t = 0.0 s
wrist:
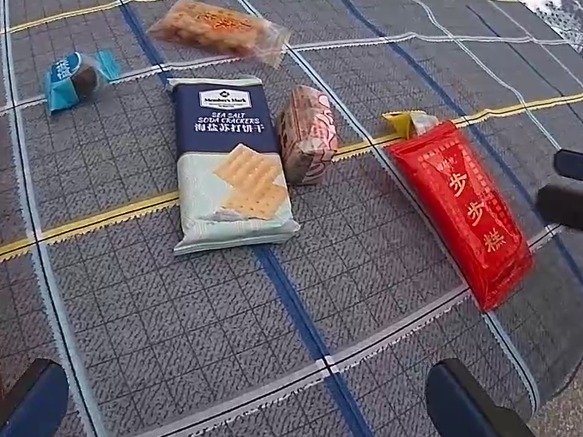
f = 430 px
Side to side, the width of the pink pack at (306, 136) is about 0.032 m.
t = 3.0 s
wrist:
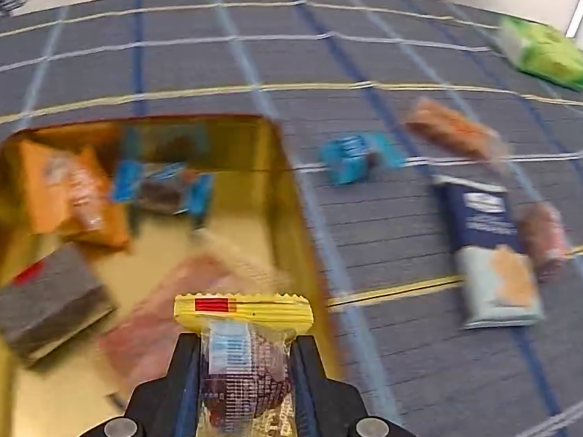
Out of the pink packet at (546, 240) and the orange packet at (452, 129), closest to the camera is the pink packet.
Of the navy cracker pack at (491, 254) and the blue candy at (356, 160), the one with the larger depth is the blue candy.
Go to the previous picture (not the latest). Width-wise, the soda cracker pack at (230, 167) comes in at 0.055 m.
